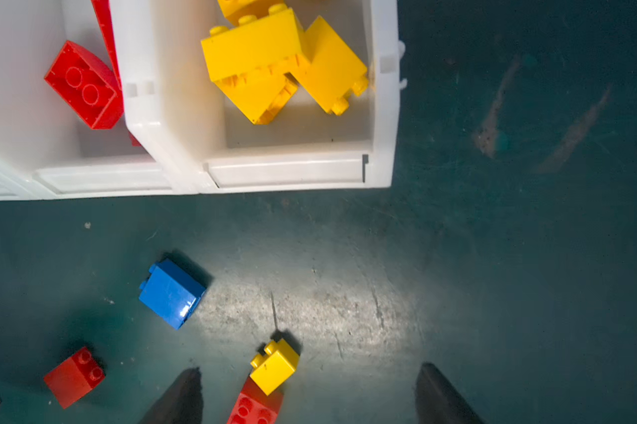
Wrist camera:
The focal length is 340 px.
### If pixel rows were numbered from the bottom of the photo upward, which of the small yellow lego at <274, 368> or the small yellow brick at <260, 50> would sit on a lower-numbered row?
the small yellow lego

### From the camera's view, the space between the red oblong lego at <84, 81> and the small yellow lego at <274, 368> lies on which side of the small yellow lego at <274, 368>, right or left?
left

### Pick the item nearer the photo's right edge: the red oblong lego at <84, 81> or the small yellow lego at <274, 368>?
the small yellow lego

